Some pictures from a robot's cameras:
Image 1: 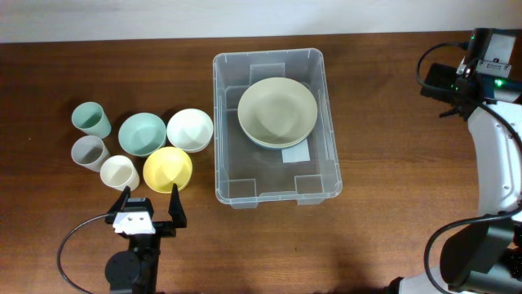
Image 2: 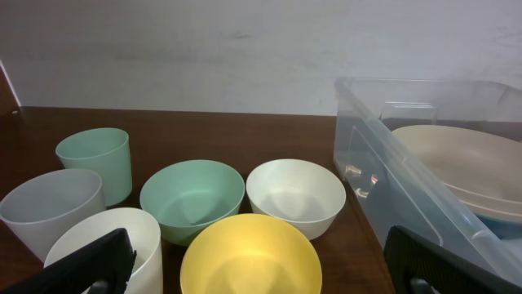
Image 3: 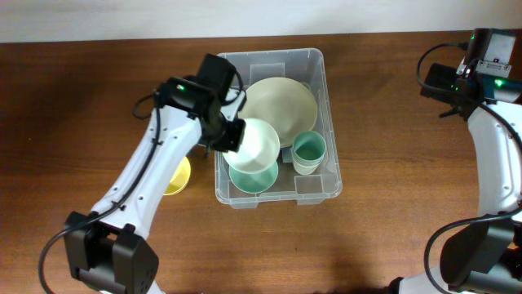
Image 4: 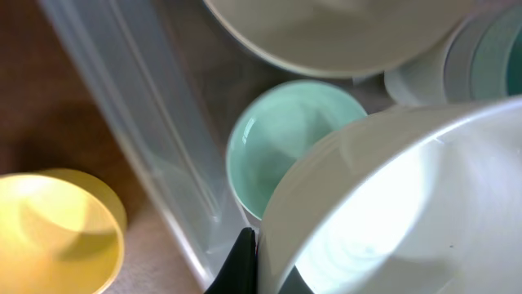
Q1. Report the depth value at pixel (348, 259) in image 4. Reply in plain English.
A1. Approximately 12.4 centimetres.

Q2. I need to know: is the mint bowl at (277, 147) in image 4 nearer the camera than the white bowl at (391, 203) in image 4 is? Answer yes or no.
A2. No.

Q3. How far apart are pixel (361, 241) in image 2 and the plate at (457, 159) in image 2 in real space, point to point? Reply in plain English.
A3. Close to 22.9 centimetres.

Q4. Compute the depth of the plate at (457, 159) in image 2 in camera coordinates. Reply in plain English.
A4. It's 40.8 centimetres away.

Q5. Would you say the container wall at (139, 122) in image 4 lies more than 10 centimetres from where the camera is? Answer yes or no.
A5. Yes.

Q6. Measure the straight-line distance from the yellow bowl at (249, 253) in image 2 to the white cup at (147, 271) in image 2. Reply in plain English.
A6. Straight line: 12.3 centimetres.

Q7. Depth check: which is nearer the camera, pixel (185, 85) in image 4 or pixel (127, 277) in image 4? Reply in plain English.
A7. Pretty sure it's pixel (185, 85) in image 4.

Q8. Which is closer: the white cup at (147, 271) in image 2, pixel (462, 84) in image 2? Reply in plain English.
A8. The white cup at (147, 271) in image 2 is in front.

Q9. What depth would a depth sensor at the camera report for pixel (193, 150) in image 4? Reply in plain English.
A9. About 25.0 centimetres.

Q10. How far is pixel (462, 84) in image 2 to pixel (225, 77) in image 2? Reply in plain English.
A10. Close to 44.0 centimetres.

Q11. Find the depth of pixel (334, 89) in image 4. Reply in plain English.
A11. About 22.0 centimetres.

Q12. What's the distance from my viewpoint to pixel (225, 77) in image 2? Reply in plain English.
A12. Estimated at 58.4 centimetres.

